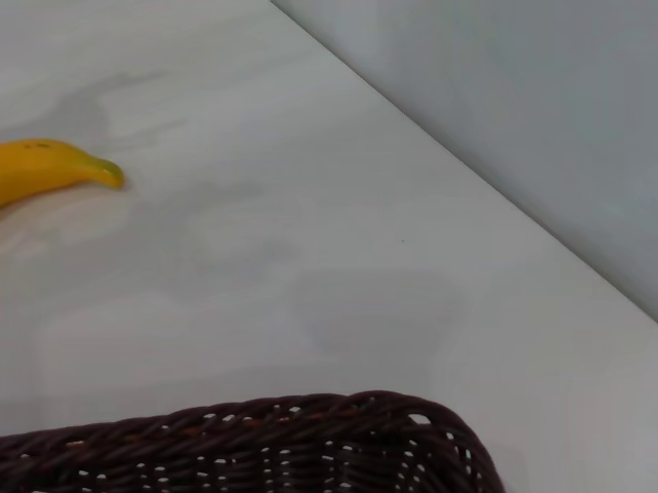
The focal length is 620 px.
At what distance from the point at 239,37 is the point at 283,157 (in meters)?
0.171

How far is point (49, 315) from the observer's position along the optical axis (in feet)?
1.244

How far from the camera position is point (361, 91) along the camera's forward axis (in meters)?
0.528

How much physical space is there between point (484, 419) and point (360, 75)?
0.313m

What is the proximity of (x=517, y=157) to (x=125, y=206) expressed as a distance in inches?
10.73

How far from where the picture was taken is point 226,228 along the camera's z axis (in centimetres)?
42.8

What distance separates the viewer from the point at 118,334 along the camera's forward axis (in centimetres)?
37.2

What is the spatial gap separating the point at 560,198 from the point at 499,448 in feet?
0.559

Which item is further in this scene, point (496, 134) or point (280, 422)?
point (496, 134)

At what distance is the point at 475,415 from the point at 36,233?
11.99 inches

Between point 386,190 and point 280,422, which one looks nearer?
point 280,422

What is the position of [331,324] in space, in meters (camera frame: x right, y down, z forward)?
(-0.003, 0.047, 0.380)

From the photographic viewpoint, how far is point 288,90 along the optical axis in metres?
0.529

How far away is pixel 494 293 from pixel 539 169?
88 millimetres

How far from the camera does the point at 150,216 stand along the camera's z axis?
43.3 centimetres

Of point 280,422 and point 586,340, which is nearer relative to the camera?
point 280,422

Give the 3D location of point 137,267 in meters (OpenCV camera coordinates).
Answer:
(-0.129, 0.013, 0.405)

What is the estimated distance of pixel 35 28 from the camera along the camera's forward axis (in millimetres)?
581

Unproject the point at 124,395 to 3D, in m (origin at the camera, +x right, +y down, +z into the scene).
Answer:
(-0.117, 0.082, 0.347)

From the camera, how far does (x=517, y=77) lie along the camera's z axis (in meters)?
0.388

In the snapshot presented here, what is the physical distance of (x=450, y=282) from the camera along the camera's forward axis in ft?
1.324
